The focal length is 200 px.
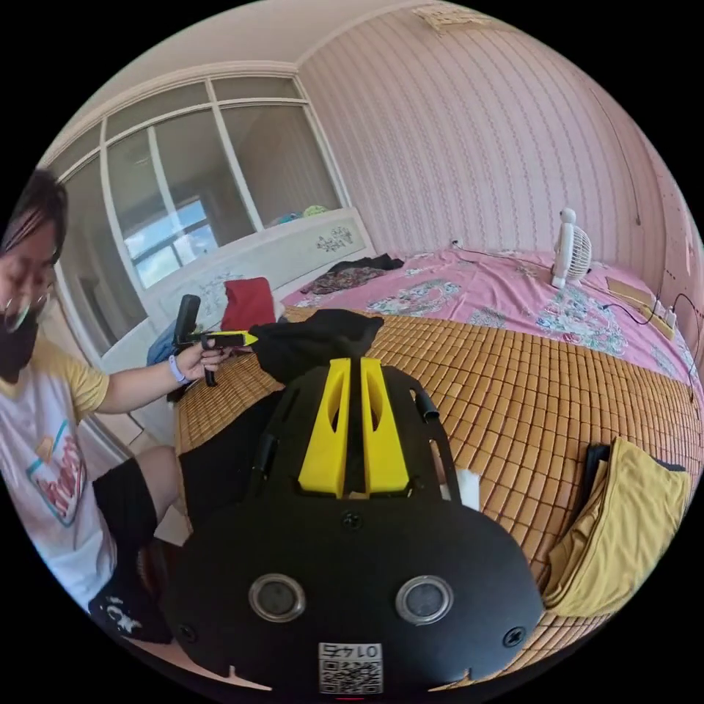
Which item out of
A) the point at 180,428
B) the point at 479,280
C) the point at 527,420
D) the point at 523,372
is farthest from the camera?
the point at 479,280

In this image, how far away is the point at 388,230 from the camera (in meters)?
1.585

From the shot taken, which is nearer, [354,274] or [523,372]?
[523,372]

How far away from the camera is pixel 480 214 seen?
1053mm

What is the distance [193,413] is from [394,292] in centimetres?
90.9

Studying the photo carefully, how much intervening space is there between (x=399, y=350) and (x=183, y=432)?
27.15 inches

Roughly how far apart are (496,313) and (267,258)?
4.385ft

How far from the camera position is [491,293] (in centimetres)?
61.3

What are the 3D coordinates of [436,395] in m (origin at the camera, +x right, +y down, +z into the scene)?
(0.155, 0.070, 0.358)

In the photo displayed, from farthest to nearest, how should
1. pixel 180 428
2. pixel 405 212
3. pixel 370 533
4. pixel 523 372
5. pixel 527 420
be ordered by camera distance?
pixel 405 212
pixel 180 428
pixel 523 372
pixel 527 420
pixel 370 533

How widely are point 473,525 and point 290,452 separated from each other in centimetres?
6.3

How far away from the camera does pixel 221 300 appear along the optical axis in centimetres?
108.3

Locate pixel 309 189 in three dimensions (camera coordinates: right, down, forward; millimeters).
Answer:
(-424, -1652, 1598)

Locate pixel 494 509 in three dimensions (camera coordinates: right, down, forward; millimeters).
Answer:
(178, 190, 178)

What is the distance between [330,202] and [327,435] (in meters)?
2.156

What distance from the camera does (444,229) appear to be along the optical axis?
1.297 meters

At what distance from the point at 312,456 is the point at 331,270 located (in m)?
1.471

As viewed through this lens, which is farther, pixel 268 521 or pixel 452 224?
pixel 452 224

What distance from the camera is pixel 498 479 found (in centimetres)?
20.6

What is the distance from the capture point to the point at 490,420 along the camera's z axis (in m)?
0.280

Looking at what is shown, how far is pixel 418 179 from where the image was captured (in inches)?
45.27

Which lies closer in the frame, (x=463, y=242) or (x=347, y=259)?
(x=463, y=242)

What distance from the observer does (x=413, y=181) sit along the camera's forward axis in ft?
3.872
